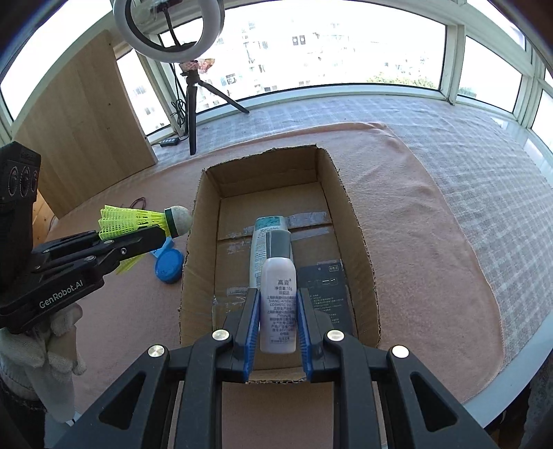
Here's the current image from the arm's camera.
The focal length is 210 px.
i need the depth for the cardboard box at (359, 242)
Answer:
189 mm
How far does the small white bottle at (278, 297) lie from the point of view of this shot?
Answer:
112 mm
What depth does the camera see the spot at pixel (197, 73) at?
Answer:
336 mm
